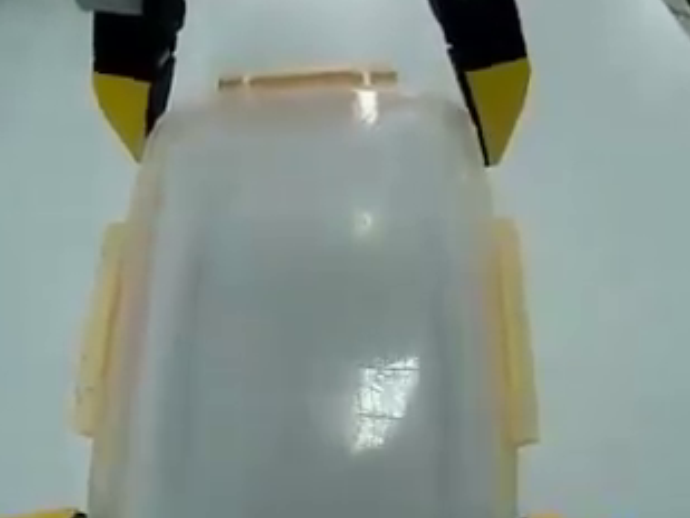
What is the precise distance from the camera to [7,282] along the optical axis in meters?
0.206

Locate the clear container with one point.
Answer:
(302,398)

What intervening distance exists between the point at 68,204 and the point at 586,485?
0.940ft

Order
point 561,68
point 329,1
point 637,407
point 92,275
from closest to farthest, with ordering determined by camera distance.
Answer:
point 637,407, point 92,275, point 561,68, point 329,1

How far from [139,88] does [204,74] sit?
14.6cm

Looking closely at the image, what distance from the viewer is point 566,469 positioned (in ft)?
0.532

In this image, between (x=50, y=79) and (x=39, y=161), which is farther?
(x=50, y=79)

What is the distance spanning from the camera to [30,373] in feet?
0.602

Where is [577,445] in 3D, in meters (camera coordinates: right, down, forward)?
(0.097, 0.074, 0.166)

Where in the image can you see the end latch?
(304, 83)

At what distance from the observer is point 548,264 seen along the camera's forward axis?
0.661 feet

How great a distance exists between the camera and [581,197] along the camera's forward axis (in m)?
0.217

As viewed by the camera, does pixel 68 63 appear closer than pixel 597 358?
No

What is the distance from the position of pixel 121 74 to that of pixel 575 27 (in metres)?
0.300

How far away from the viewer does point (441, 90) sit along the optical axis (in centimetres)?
24.8

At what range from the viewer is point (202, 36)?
0.280 m

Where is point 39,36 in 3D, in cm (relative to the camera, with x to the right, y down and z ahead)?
(-25.4, -19.9, 31.0)

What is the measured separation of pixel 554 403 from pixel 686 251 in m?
0.119

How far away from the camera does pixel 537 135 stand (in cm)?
23.4
